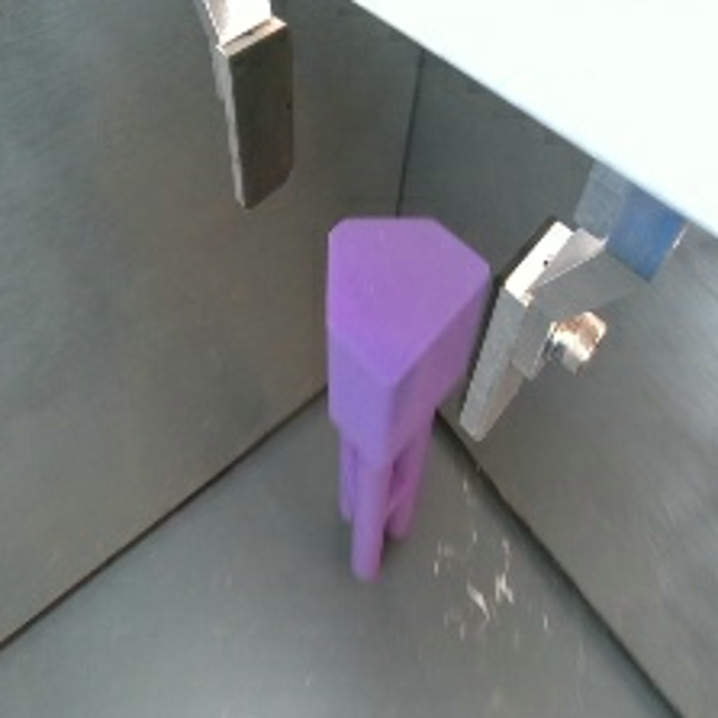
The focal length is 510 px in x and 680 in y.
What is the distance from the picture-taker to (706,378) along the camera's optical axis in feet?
0.793

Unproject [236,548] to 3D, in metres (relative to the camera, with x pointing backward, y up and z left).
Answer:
(-0.276, -0.080, 0.068)

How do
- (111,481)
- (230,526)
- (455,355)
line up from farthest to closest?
(230,526), (111,481), (455,355)

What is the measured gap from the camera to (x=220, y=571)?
27.0 cm

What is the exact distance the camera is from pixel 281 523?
284 millimetres

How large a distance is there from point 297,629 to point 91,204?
194 millimetres

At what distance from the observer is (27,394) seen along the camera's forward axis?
23.8 centimetres

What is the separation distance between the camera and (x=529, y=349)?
11.2 cm

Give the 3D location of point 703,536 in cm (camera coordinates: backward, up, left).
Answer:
(-23.7, -6.1, -15.7)

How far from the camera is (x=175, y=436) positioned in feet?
0.902

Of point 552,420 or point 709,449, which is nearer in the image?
point 709,449

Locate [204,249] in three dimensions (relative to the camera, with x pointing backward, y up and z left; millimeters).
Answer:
(-276, 45, 86)

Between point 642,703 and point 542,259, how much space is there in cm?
22.1

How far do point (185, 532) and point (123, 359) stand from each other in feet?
0.266

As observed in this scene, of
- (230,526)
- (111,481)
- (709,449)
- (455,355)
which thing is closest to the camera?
(455,355)

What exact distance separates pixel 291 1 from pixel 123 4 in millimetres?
92

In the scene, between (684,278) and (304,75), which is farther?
(304,75)

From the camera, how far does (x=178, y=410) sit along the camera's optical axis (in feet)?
0.901

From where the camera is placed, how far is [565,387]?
0.273 m

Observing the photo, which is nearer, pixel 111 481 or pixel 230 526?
pixel 111 481

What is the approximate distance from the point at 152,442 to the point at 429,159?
212mm

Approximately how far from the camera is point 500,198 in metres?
0.300

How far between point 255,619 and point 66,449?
11.8 cm
